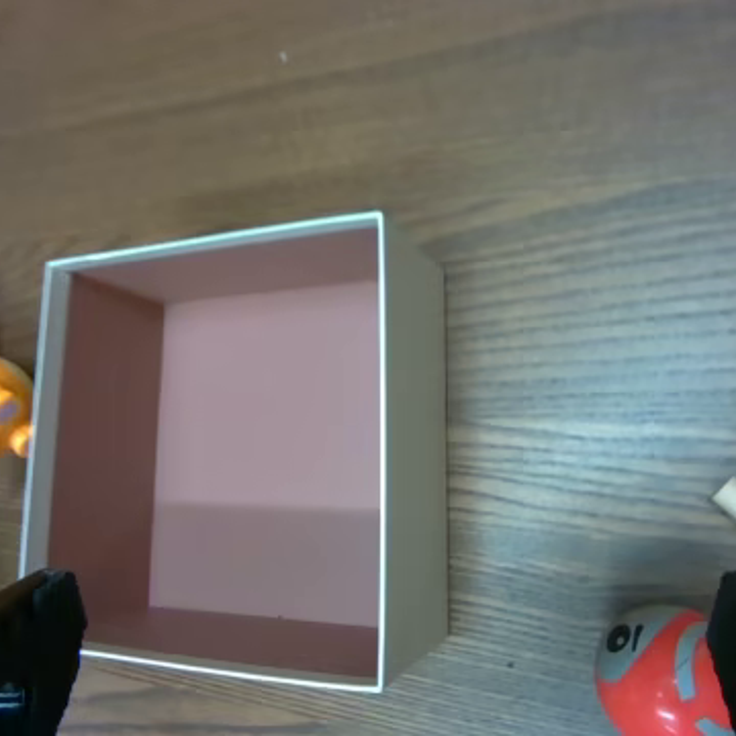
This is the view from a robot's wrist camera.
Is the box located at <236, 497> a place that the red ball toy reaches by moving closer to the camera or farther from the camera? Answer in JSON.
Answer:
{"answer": "farther"}
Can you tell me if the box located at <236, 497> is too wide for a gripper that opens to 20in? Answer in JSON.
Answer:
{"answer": false}
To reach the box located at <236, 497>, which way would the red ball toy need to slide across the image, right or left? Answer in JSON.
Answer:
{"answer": "left"}
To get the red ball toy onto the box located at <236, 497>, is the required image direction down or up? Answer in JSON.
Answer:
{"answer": "up"}
